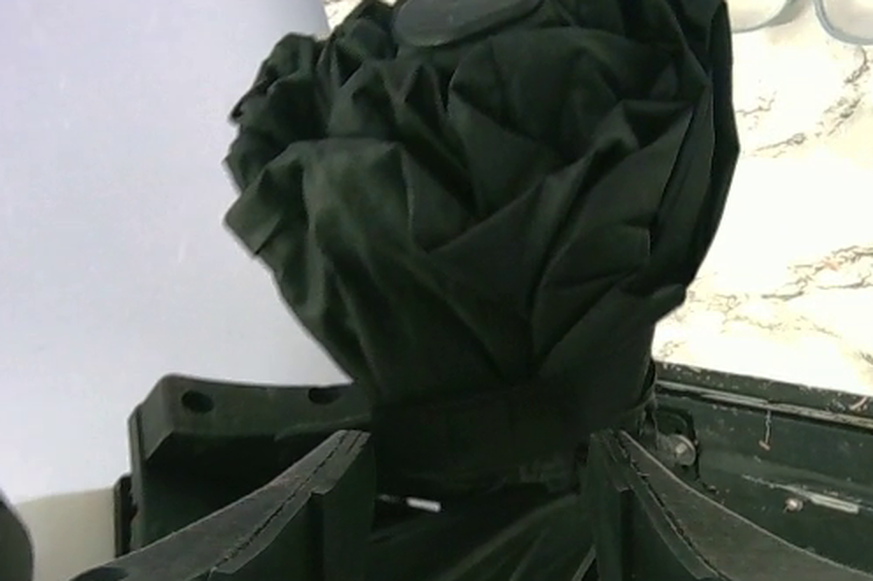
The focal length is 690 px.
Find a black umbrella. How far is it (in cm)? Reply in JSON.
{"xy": [483, 174], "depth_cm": 9.7}
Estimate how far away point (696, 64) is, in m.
0.11
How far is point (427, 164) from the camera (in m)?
0.10
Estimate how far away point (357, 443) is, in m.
0.13
